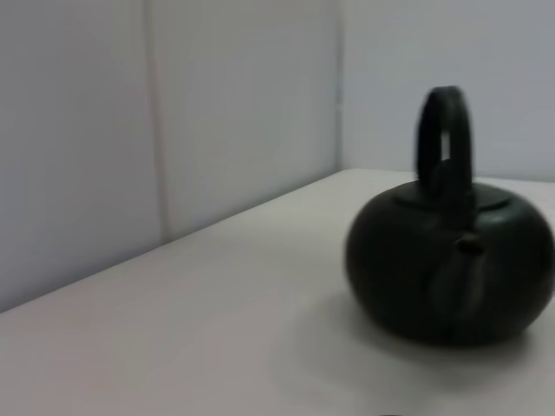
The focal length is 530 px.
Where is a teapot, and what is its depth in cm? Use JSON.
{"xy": [451, 260], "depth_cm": 26.1}
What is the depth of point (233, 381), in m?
0.307
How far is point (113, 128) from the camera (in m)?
0.481
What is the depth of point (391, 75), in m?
0.802
